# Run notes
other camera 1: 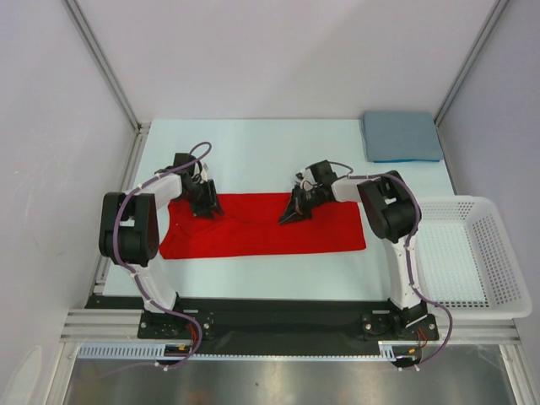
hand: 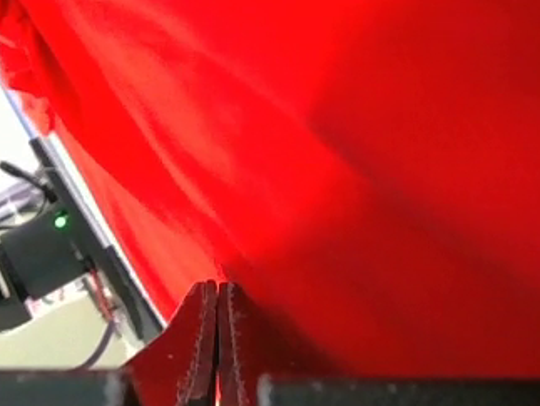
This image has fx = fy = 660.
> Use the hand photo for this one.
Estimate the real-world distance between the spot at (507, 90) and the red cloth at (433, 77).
1.0 centimetres
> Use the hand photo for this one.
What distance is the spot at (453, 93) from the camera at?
8.0 centimetres
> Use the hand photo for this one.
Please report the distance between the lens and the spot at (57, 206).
53.4 centimetres
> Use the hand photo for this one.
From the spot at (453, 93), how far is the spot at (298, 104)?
2.8 centimetres
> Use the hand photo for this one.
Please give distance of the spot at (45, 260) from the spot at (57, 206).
4.7 centimetres
